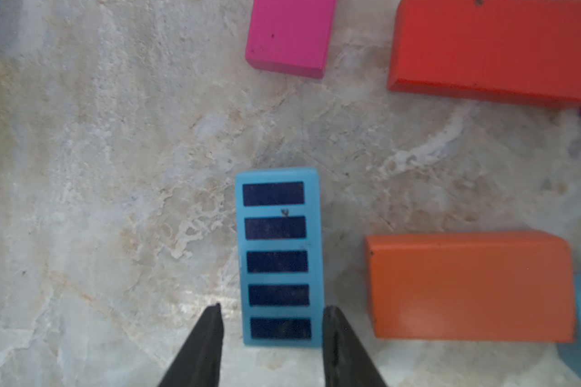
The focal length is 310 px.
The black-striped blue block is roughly 28 mm across.
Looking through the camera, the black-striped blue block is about 105 mm away.
